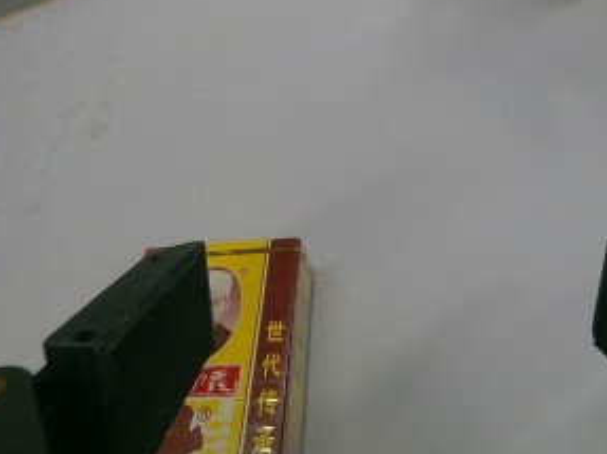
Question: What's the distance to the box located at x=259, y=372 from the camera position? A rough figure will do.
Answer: 138 mm

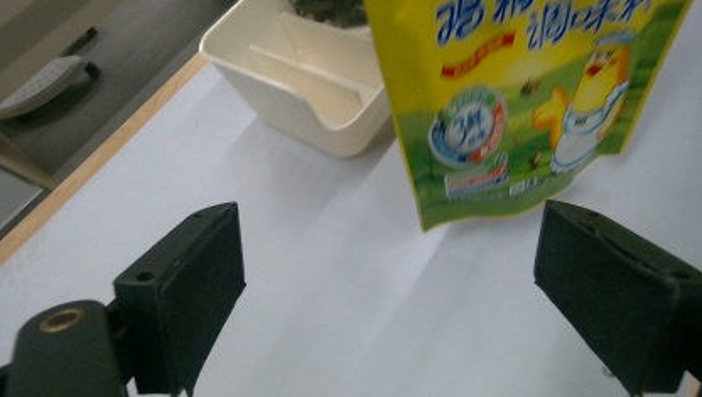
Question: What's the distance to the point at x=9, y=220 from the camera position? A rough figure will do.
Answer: 1187 mm

